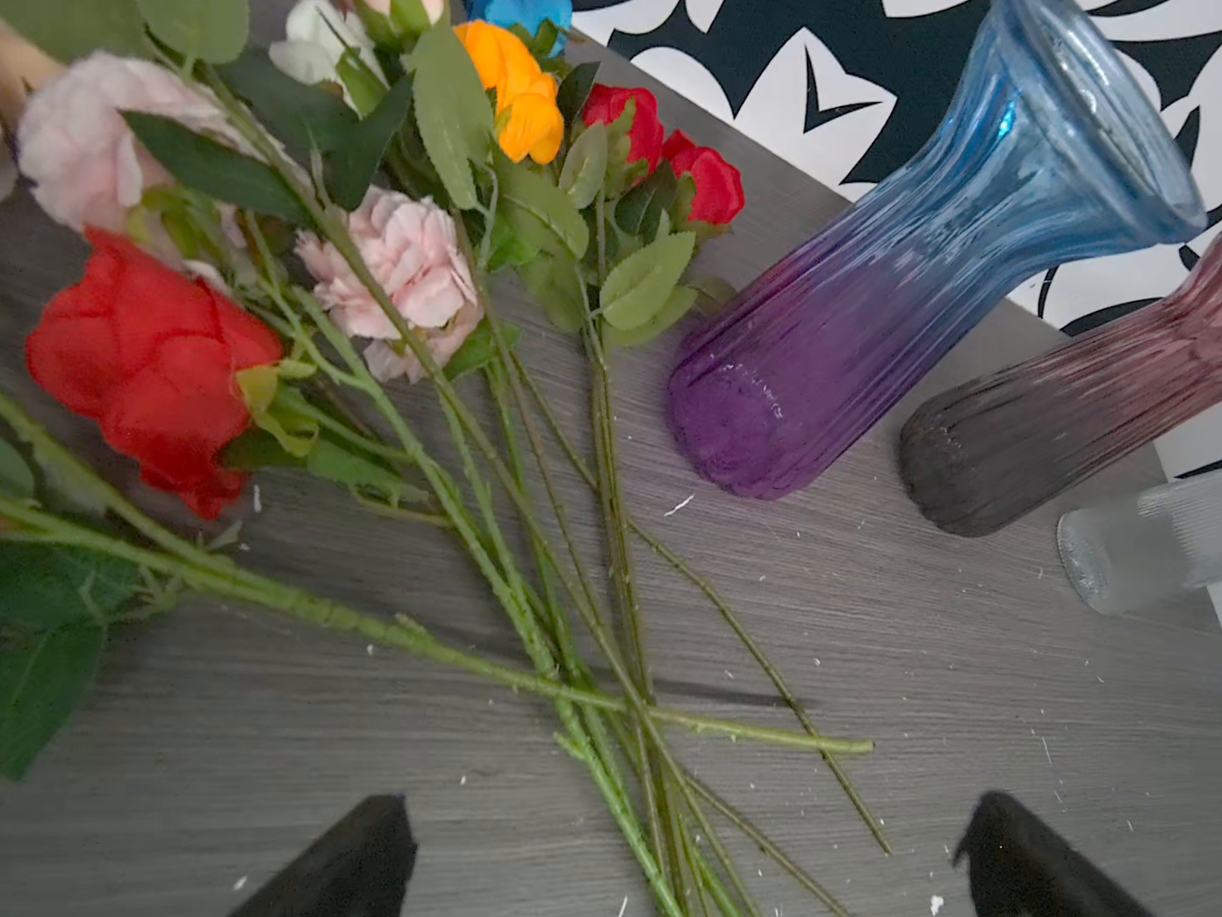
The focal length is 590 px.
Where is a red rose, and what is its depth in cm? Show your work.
Pixel: (141, 340)
Edges: (115, 448), (207, 284)
Size in pixels = √((207 − 115)² + (448 − 284)²) = 188 px
Real size ≈ 5.4 cm
Distance = focal length × real size / size in pixels = 590 × 5.4 / 188 = 16.9 cm
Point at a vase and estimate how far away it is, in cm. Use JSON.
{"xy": [1048, 176], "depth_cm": 20.5}
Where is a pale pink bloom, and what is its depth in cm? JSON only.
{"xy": [405, 230], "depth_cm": 22.5}
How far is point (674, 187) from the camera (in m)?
0.348
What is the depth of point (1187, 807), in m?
0.471
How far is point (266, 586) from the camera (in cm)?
19.1
